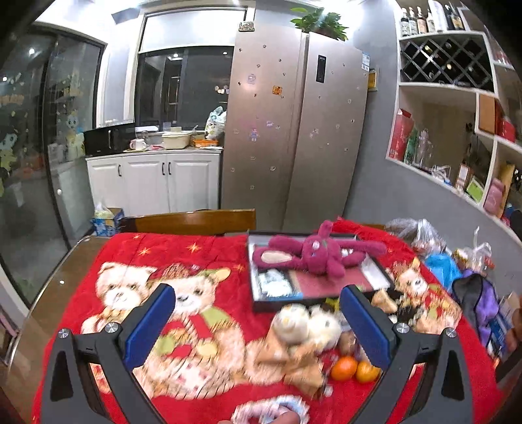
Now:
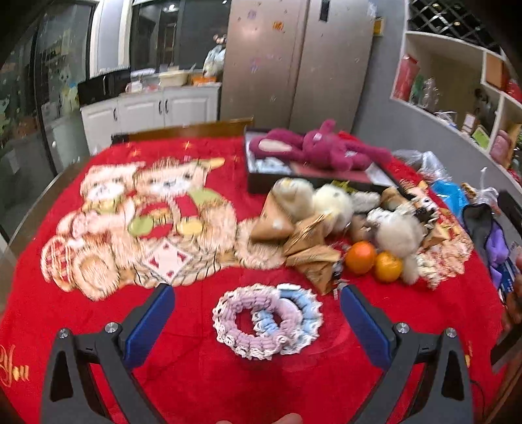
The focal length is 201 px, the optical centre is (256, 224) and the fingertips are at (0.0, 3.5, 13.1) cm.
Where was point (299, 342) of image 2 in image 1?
out of view
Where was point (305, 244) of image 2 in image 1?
[298, 366]
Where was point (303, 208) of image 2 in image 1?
[299, 335]
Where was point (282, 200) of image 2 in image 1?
[282, 333]
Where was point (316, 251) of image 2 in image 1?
[307, 373]
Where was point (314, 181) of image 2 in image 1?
[309, 302]
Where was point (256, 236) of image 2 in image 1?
[260, 359]
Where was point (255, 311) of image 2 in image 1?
[261, 417]
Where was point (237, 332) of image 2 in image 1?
out of view
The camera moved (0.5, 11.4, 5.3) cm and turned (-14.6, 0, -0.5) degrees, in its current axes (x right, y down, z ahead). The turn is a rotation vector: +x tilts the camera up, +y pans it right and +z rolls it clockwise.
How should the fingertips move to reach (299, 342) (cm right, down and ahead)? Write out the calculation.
Same point in image 1: out of view, so can't triangulate
Estimated depth ≈ 14.0 cm
Right of the camera ≈ 3.5 cm
Down from the camera ≈ 9.6 cm
Offset = (right, down, depth) - fingertips = (3.5, 9.6, 14.0) - (0.0, 3.5, 13.1) = (3.5, 6.1, 0.9) cm
Between the fingers? no
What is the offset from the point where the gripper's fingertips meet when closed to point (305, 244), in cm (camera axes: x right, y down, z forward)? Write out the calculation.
Same point in image 1: (298, 366)
Lens distortion: too large to triangulate
Estimated depth ≈ 21.0 cm
Right of the camera = (x - centre x) * depth / focal length = (305 - 256) * 21.0 / 201 = 5.1 cm
Down from the camera = (y - centre y) * depth / focal length = (244 - 224) * 21.0 / 201 = 2.1 cm
Offset = (right, down, depth) - fingertips = (5.1, 2.1, 21.0) - (0.0, 3.5, 13.1) = (5.1, -1.4, 7.9) cm
Between the fingers? no
